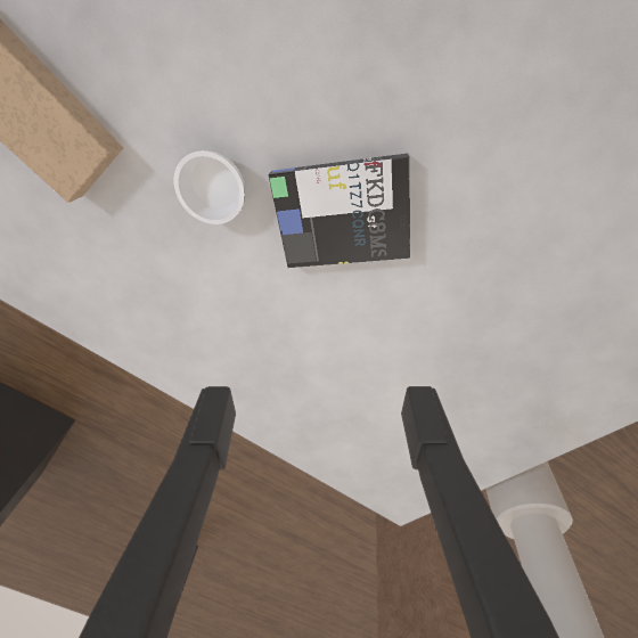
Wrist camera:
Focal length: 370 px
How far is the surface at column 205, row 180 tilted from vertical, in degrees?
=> 90
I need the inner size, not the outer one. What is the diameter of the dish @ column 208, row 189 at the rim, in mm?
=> 46
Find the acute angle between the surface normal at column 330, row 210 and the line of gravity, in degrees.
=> 0
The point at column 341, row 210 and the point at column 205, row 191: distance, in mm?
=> 108
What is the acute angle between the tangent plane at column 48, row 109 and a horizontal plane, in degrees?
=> 0
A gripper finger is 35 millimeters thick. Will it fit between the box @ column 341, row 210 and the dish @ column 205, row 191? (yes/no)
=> no
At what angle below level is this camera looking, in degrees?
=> 55
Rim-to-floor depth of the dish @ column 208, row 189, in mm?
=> 14
